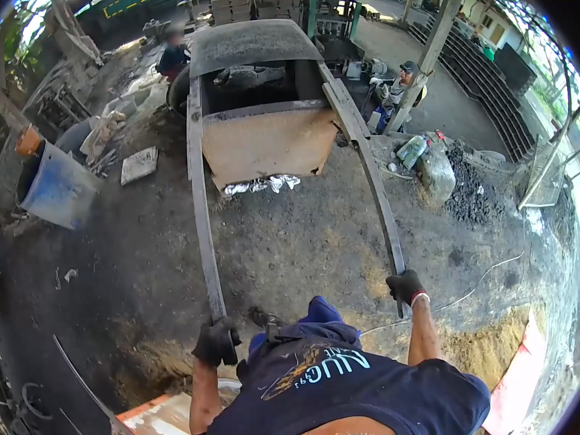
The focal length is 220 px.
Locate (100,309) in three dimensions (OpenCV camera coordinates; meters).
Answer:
(-1.525, 0.726, 1.193)

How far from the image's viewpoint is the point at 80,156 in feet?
6.468

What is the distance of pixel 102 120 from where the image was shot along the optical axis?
1.723m

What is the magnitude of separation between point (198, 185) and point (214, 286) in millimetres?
287

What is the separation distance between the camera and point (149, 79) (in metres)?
3.012

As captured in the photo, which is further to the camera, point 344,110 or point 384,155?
point 384,155

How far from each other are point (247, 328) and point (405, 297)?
104.4 centimetres

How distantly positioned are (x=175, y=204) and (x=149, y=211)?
232 millimetres

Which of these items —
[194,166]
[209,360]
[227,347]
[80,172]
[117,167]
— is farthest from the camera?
[117,167]

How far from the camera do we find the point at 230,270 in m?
1.365

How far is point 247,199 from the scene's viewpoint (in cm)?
151.7

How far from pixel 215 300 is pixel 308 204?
1142mm

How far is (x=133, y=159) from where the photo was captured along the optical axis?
1.586m

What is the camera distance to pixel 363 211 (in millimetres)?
1544

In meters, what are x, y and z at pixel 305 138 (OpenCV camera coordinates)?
(0.073, -0.352, 0.958)

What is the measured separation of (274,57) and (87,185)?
187.6 centimetres

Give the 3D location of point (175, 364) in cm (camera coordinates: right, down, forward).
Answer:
(-77.8, 100.7, 114.1)

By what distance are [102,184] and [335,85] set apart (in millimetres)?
2057

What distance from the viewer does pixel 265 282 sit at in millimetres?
1373

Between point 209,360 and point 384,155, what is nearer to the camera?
point 209,360

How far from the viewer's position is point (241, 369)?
493mm

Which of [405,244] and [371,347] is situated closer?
[371,347]

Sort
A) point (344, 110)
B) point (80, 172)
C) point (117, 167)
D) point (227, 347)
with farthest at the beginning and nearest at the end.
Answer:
point (117, 167), point (80, 172), point (344, 110), point (227, 347)
